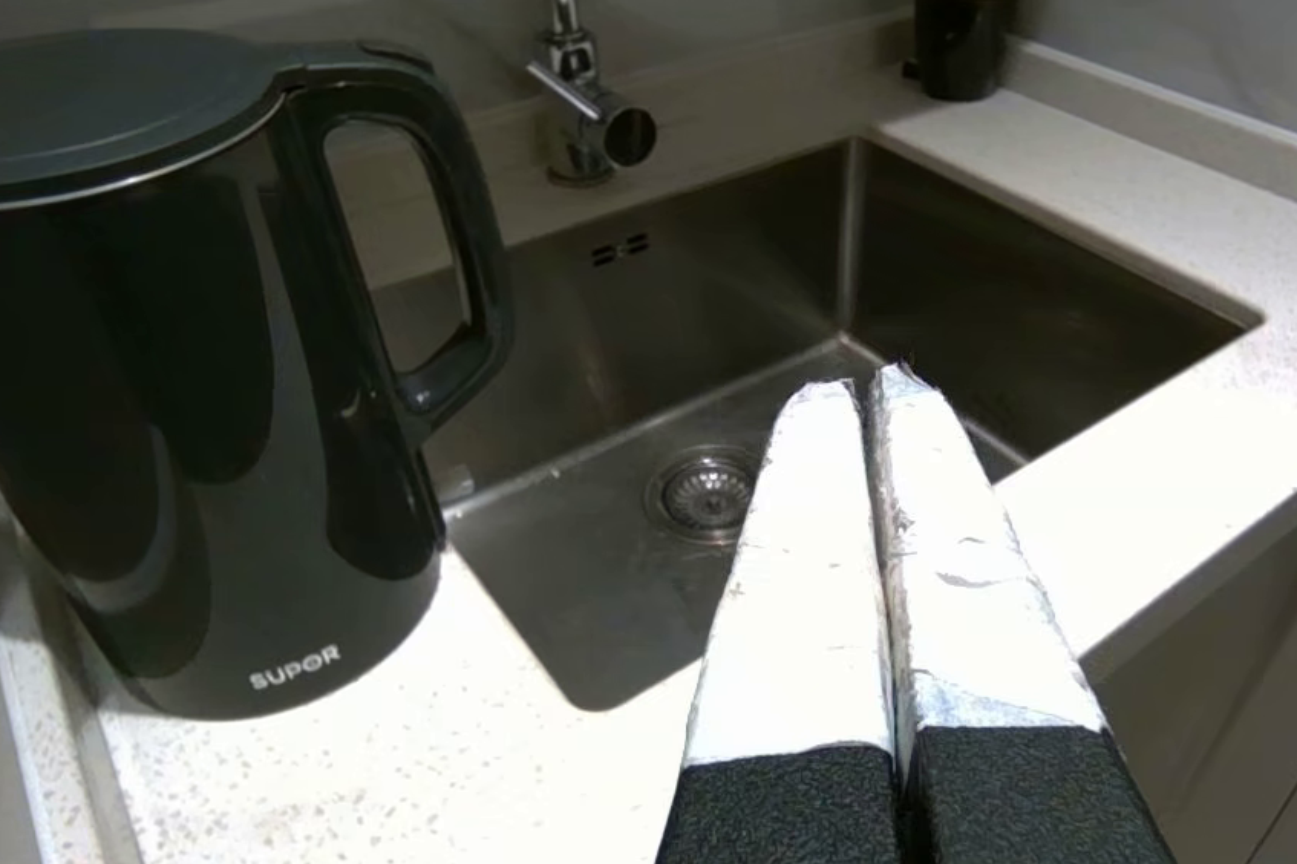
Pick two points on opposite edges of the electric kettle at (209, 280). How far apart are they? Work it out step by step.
Physical size: about 24.2 cm
Edges: (32, 38), (432, 584)
Apparent size = sqrt((432 - 32)^2 + (584 - 38)^2) = 677 px
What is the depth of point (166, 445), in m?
0.318
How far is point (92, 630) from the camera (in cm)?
38.6
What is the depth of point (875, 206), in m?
0.821
